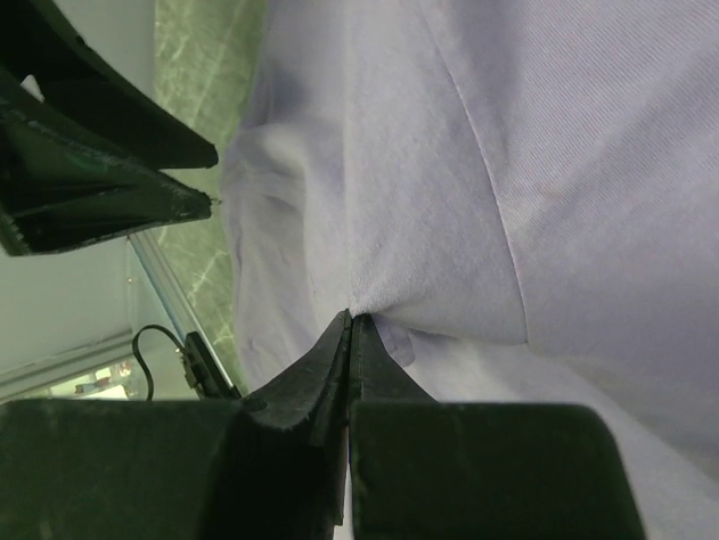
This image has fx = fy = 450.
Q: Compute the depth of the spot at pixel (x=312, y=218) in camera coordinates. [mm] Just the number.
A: 236
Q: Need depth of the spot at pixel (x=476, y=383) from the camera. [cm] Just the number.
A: 19.5
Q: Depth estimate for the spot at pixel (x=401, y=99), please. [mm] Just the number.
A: 174
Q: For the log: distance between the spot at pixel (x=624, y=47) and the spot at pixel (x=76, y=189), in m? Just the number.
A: 0.215
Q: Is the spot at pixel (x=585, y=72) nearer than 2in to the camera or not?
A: no
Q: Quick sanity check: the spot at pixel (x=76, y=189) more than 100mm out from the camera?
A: yes
